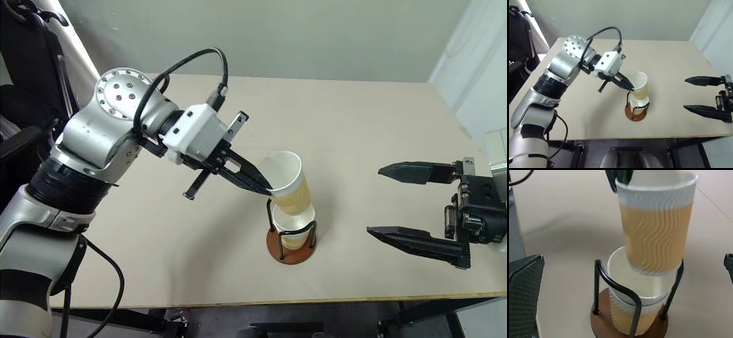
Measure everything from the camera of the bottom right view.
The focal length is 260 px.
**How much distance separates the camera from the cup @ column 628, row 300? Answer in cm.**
25.8cm

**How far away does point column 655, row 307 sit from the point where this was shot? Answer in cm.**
27.3cm

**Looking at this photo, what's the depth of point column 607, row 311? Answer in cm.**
35.0cm

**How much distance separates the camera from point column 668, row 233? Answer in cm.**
21.5cm

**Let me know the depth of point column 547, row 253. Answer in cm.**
41.8cm

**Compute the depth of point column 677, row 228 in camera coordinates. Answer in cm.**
21.4cm

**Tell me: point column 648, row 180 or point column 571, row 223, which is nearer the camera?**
Point column 648, row 180

